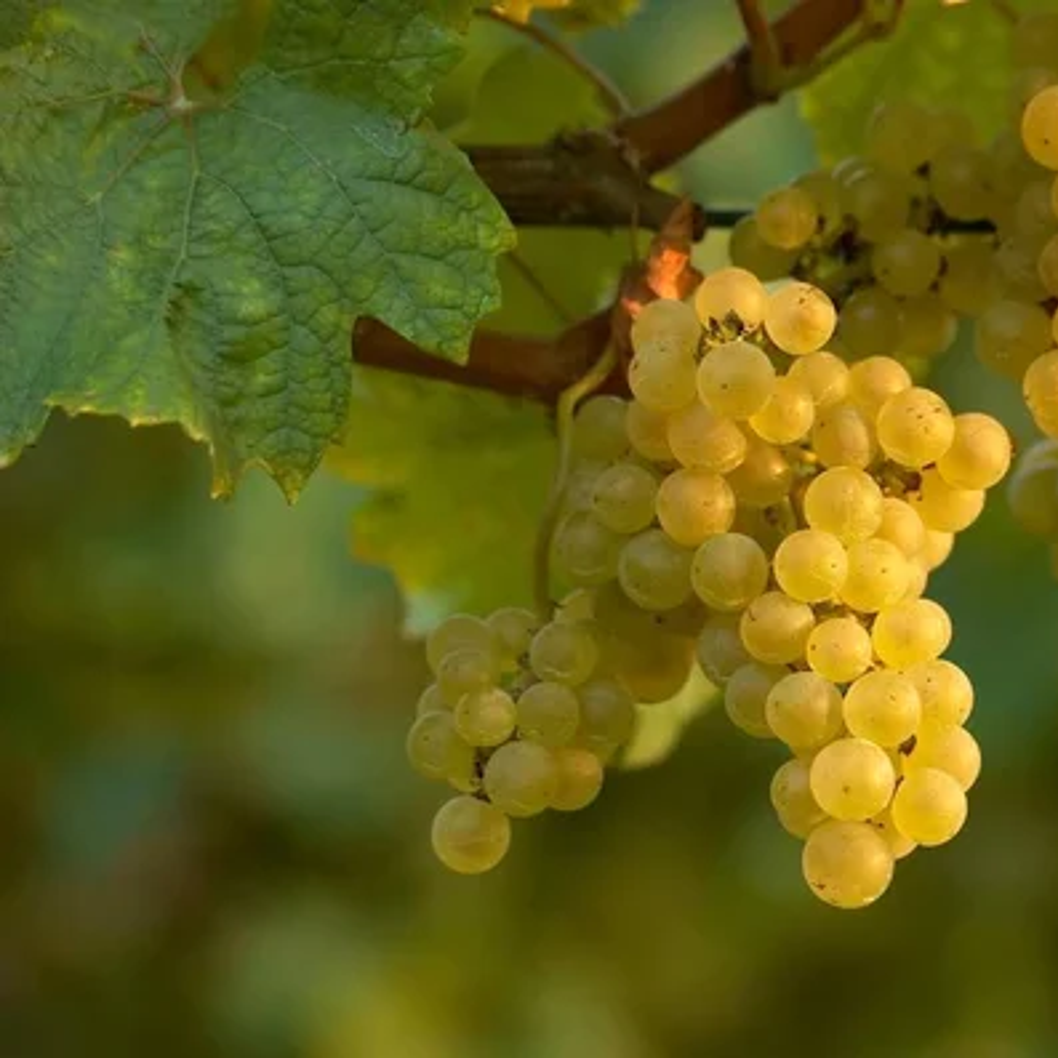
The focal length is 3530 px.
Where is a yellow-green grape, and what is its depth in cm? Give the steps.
Location: (848, 864)
Edge pixels: (806, 840), (886, 888)
Size in pixels = √((886 - 806)² + (888 - 840)²) = 93 px
Real size ≈ 1.4 cm
Depth = focal length × real size / size in pixels = 3530 × 1.4 / 93 = 53.1 cm
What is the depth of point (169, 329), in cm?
51.8
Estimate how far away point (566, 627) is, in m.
0.540
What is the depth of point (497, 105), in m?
0.687
